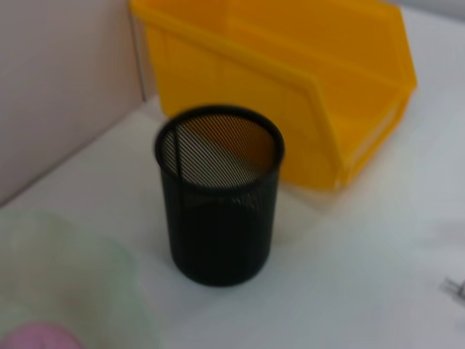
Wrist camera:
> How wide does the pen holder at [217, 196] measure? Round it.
I'd estimate 7 cm.
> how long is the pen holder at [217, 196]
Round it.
13 cm or so.
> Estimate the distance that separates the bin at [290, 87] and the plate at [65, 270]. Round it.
About 20 cm.
